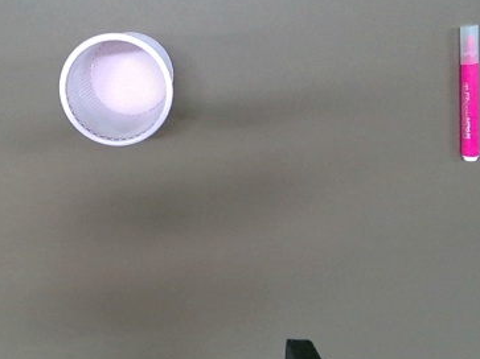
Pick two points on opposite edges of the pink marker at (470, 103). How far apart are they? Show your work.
Physical span ≈ 13.2 cm
Edges: (469, 25), (471, 161)
Span in the image = √((471 - 469)² + (161 - 25)²) = 136 px
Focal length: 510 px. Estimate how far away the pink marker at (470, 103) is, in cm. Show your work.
Depth = focal length · physical span / span in the image = 510 · 13.2 / 136 = 49.5 cm
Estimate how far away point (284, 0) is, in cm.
47.3
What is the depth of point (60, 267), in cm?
56.6
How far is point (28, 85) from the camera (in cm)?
50.8
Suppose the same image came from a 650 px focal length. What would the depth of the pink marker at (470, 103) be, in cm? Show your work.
Depth = focal length · physical span / span in the image = 650 · 13.2 / 136 = 63.1 cm
